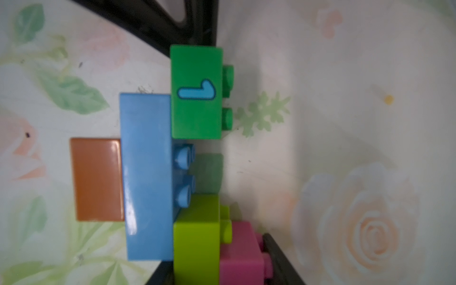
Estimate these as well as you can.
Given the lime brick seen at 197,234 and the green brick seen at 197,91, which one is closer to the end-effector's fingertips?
The lime brick.
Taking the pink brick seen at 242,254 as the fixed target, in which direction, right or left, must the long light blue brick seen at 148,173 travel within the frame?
Right.
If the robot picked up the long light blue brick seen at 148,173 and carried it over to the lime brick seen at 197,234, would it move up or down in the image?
Down.
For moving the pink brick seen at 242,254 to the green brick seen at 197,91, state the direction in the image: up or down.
Up.
